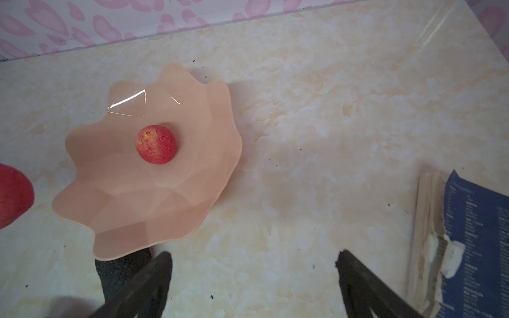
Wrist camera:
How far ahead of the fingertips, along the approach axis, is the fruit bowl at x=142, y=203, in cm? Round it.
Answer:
14 centimeters
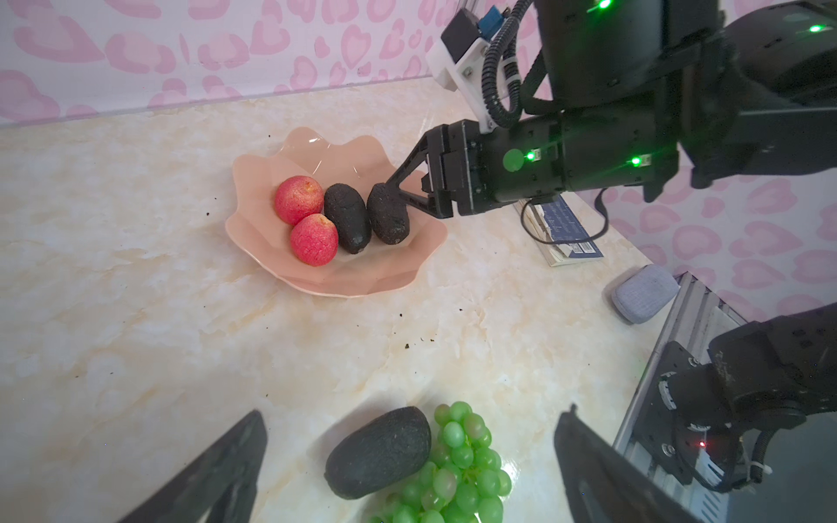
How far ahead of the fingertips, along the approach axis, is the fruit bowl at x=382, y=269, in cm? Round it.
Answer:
26 centimeters
